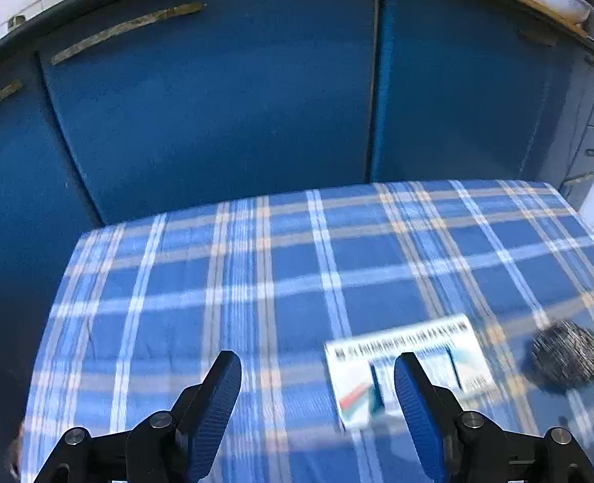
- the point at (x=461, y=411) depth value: 7.2 centimetres
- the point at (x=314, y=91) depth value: 35.1 centimetres
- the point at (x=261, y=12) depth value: 26.5 centimetres
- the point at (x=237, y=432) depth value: 15.2 centimetres
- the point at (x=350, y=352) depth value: 16.2 centimetres
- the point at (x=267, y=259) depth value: 24.4 centimetres
